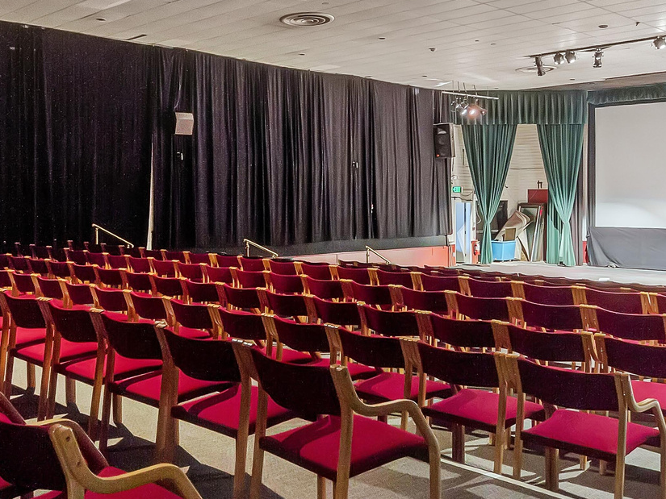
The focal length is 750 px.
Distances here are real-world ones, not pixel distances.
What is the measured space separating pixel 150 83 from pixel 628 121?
1030cm

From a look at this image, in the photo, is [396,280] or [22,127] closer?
[396,280]

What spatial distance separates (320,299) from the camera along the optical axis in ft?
15.8

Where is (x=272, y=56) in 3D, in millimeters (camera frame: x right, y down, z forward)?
(-1072, -3317, 12508)

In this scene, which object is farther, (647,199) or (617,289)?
(647,199)

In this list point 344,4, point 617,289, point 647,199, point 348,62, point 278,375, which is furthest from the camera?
point 647,199

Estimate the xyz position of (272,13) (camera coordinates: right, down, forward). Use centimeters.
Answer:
(-80, -303, 933)

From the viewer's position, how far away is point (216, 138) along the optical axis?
42.2 ft

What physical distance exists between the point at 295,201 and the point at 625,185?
7264 mm

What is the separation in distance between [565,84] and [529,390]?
556 inches

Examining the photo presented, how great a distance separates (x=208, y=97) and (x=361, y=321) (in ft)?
29.9

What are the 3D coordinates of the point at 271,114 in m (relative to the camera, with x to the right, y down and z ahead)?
(-1.20, -2.57, 13.89)

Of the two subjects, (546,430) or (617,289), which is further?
(617,289)

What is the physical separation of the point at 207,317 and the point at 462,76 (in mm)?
11939

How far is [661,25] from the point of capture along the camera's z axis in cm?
1040

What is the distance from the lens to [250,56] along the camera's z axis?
12.5 meters

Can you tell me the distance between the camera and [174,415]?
3167mm

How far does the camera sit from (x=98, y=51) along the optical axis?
1108 centimetres

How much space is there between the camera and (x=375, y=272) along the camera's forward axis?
757 centimetres

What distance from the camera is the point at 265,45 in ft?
37.6

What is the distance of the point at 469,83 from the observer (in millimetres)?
16113

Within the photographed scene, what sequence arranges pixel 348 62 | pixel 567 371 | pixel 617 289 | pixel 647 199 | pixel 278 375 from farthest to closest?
pixel 647 199 > pixel 348 62 > pixel 617 289 > pixel 567 371 > pixel 278 375

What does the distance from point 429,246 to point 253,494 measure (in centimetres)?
1477
